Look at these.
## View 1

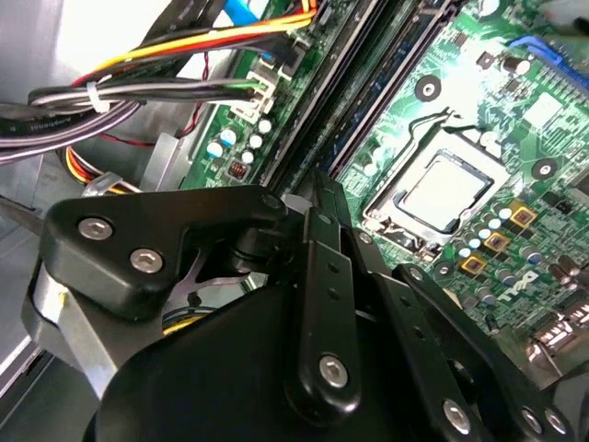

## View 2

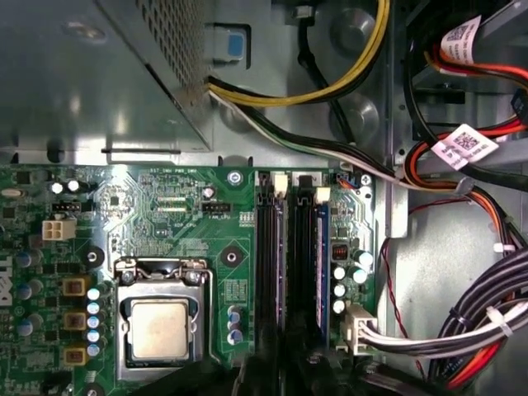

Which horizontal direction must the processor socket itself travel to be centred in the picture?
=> right
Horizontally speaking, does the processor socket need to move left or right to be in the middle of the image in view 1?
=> left
